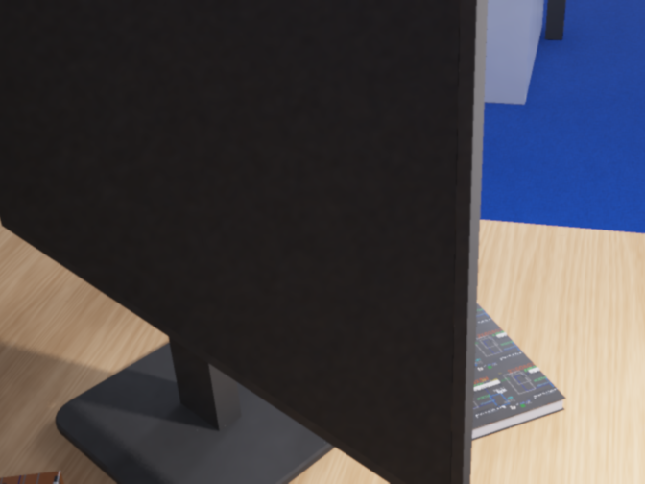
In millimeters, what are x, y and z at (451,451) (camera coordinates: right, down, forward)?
(77, 125, 541)

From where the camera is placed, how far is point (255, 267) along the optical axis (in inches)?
24.12

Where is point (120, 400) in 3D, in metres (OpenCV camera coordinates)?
(-0.183, 0.144, 0.828)

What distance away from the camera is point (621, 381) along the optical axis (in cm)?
82.3

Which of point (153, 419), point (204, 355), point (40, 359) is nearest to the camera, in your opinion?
point (204, 355)

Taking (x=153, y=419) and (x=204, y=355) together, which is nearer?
(x=204, y=355)

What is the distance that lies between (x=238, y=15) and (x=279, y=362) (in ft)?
0.815

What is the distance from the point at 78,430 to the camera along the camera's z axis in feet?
2.619

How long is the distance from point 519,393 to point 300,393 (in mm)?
248

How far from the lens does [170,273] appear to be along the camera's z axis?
70.7 cm

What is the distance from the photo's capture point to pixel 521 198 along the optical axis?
7.813 feet

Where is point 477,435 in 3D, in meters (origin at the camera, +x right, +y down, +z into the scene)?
(0.132, 0.165, 0.773)

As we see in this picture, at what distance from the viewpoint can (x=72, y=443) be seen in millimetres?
794

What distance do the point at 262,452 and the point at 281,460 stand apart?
0.019m

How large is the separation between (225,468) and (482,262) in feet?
1.297

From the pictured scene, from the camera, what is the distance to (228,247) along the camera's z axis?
0.627 meters

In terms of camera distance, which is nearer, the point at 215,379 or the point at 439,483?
the point at 439,483

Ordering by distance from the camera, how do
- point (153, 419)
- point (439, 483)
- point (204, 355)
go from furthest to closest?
point (153, 419) > point (204, 355) > point (439, 483)

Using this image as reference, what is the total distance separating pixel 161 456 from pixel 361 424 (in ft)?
0.780

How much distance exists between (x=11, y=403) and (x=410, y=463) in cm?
43.9

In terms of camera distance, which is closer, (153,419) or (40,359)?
(153,419)

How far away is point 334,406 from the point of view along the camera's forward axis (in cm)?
61.4

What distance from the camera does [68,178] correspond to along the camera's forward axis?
0.769 meters
